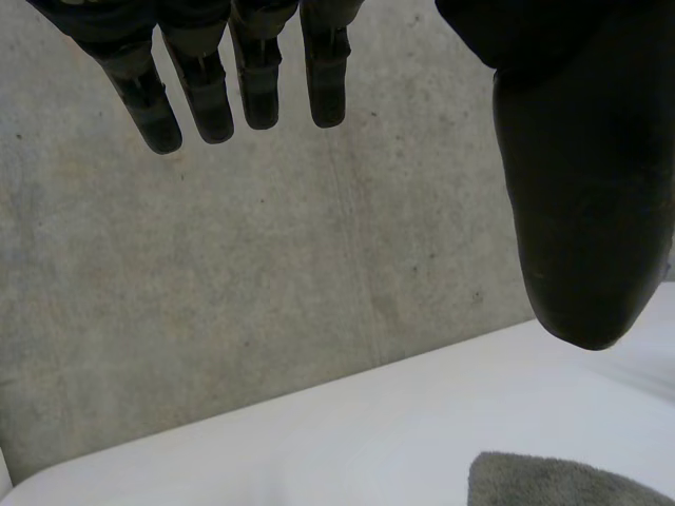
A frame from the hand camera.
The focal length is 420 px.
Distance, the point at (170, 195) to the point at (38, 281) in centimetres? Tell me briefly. Measured point to point, the point at (170, 195) and the point at (38, 281) are 21.9 centimetres apart.
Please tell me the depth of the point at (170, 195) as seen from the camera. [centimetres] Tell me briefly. Seen from the camera, the point at (170, 195) lies at a depth of 62.1 centimetres.
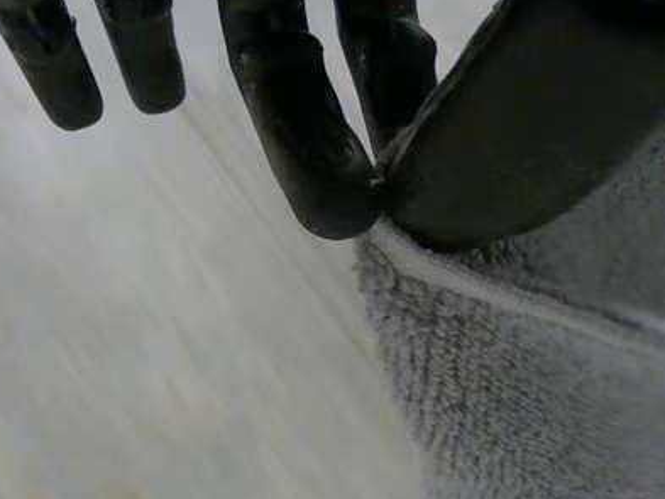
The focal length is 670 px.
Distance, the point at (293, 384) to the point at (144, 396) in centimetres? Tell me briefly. Measured point to point, the point at (293, 384) and the point at (144, 396) are 12.8 centimetres apart.
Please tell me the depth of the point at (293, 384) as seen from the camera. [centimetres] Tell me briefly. Seen from the camera, the point at (293, 384) lies at a depth of 58.8 centimetres.
